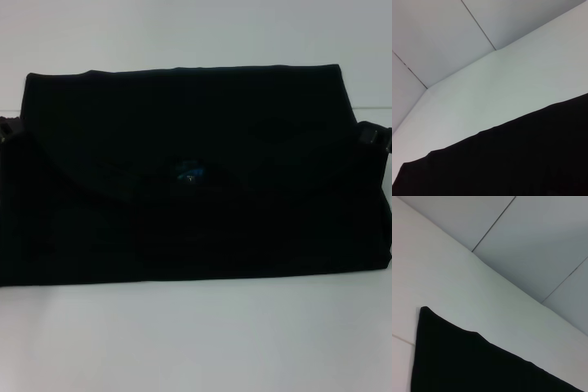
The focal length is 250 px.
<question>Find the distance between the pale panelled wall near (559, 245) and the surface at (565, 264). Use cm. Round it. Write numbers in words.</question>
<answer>eight centimetres</answer>
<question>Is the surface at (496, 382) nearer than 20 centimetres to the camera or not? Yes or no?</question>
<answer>no</answer>
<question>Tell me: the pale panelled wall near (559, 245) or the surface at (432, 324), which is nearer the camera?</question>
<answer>the surface at (432, 324)</answer>
